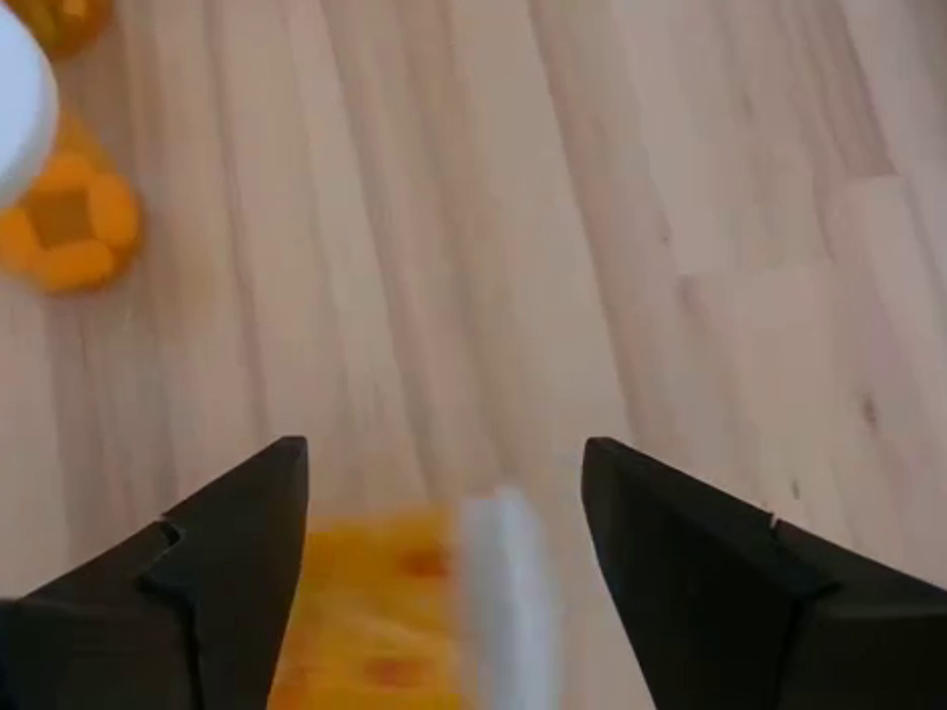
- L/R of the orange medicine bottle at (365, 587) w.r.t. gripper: left
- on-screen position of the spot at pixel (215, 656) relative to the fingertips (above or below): below
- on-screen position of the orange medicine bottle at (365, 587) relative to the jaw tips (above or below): below
